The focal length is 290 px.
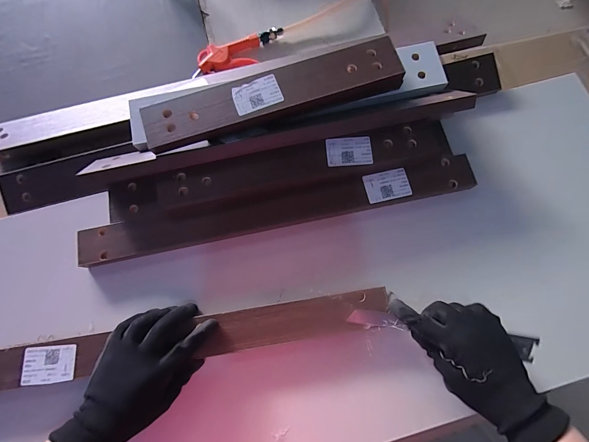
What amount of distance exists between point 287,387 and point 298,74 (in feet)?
1.26

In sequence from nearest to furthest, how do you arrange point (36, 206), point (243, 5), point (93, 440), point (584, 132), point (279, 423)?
point (93, 440)
point (279, 423)
point (36, 206)
point (584, 132)
point (243, 5)

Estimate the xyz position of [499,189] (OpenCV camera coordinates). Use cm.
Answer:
(30.3, -4.7, 42.6)

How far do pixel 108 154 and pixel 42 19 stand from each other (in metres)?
0.51

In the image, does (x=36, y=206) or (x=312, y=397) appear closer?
(x=312, y=397)

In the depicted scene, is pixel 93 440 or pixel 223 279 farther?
pixel 223 279

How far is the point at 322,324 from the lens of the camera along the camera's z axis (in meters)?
0.35

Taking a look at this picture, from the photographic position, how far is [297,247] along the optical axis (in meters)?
0.38

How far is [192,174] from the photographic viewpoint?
37.6 cm

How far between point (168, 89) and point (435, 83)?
0.39 m

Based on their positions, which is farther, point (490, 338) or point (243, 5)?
point (243, 5)

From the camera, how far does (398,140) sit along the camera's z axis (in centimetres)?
38.6

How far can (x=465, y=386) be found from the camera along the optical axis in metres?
0.29

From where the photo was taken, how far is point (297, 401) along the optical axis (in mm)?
341

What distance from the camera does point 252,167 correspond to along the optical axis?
376 mm

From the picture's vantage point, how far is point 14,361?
33.1 cm

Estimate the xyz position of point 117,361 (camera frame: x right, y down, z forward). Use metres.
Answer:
(-0.187, 0.149, 0.306)

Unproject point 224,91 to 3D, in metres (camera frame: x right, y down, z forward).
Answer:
(-0.087, -0.160, 0.359)

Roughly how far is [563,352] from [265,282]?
0.40m

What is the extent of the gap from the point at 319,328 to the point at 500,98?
1.418 ft

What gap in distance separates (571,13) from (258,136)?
1967 mm

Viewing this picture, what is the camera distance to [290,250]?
1.248ft

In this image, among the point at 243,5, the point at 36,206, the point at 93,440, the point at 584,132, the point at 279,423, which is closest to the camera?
the point at 93,440
